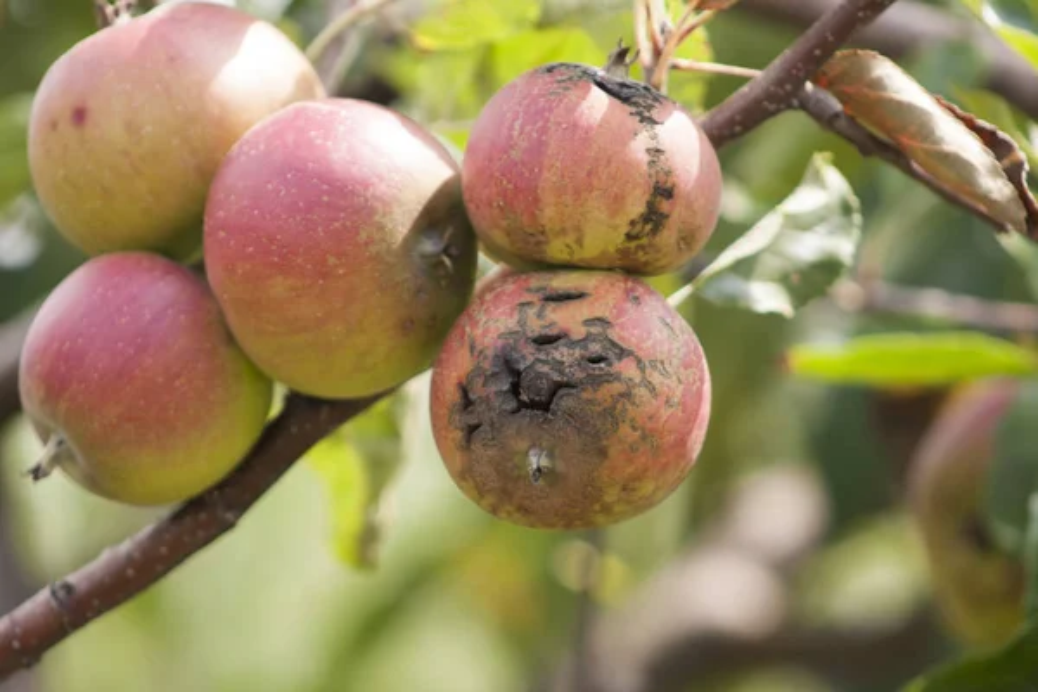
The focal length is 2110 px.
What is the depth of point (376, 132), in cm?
49.6
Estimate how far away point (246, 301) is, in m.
0.491
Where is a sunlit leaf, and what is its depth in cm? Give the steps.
Pixel: (922, 130)
Edge pixels: (834, 56), (1026, 218)
Size in the image = √((1026 - 834)² + (218 - 56)²) = 251 px
Real size ≈ 5.8 cm
Depth = focal length · real size / size in the image = 2110 · 5.8 / 251 = 48.8 cm
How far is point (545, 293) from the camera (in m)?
0.465
